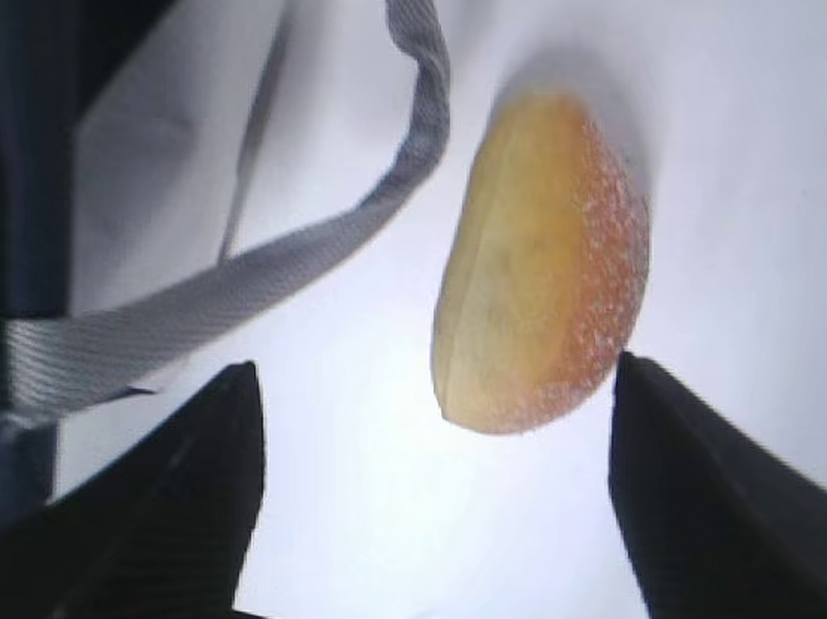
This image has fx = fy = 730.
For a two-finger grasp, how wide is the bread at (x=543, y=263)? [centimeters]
Roughly 5.9 cm.
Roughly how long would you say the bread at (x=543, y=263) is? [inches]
Roughly 4.2 in.
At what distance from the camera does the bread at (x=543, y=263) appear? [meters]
Somewhere near 0.214 m.
